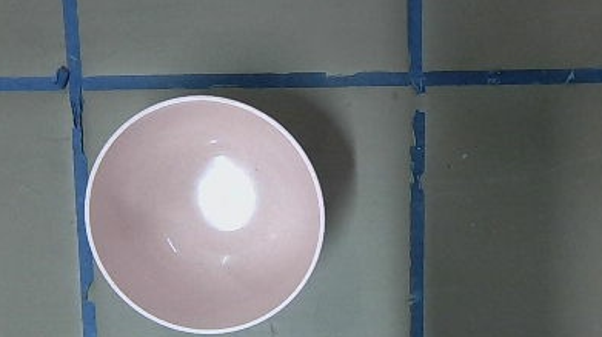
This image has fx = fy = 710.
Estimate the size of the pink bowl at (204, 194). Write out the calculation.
True span ≈ 15.0 cm
Opposite edges: (167, 102), (242, 329)
Span in the image = √((242 - 167)² + (329 - 102)²) = 239 px
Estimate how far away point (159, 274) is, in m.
0.483
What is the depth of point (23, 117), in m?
0.502
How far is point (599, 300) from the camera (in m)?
0.506
